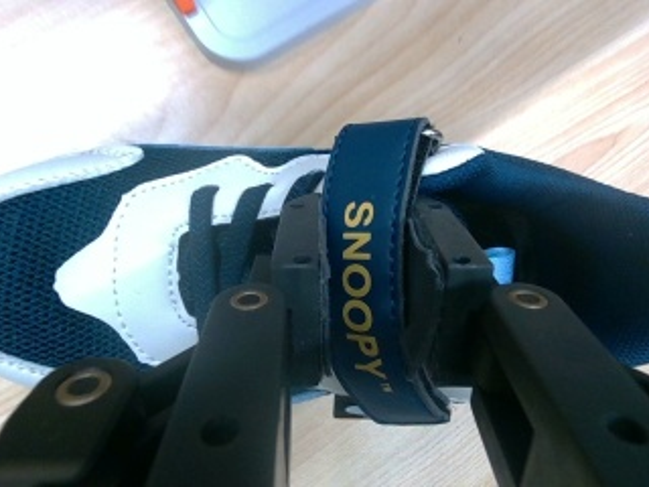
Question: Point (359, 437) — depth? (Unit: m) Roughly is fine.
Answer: 0.21 meters

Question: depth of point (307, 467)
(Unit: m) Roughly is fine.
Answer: 0.20 meters

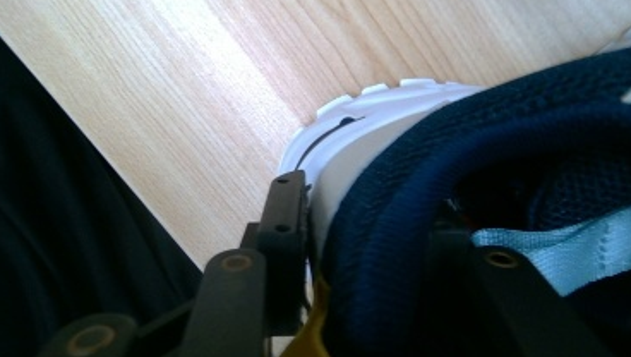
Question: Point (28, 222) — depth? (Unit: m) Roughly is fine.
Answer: 0.22 meters

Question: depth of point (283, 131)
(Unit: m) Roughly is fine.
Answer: 0.15 meters

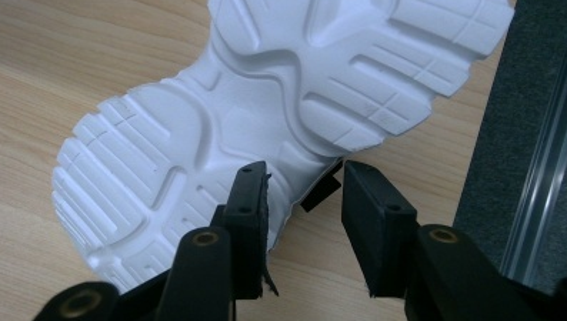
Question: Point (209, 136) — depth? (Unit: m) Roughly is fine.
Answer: 0.11 meters

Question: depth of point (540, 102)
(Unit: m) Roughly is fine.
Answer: 0.93 meters

